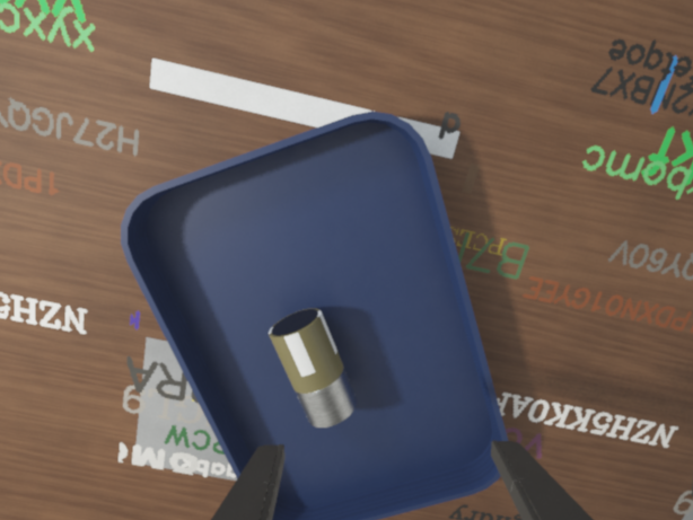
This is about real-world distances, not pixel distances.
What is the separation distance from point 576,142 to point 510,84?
1.59 inches

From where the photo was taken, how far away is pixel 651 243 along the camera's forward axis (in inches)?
7.39

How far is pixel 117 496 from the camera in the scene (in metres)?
0.226

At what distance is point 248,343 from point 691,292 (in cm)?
22.3

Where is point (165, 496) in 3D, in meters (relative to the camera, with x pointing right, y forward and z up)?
(-0.106, 0.226, -0.138)

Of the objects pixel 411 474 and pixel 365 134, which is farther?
pixel 411 474

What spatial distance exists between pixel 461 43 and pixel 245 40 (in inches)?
3.58

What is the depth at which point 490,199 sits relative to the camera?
18.1 centimetres

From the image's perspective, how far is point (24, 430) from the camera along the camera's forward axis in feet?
0.699

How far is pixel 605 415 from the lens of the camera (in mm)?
213

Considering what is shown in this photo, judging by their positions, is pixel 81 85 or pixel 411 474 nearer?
pixel 81 85

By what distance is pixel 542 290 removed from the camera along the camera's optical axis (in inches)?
7.62

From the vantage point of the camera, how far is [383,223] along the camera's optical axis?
181 millimetres

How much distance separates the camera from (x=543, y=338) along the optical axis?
0.201m

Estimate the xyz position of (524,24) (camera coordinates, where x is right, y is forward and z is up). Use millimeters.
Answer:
(74, 162, 99)

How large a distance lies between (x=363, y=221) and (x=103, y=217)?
12.3 cm
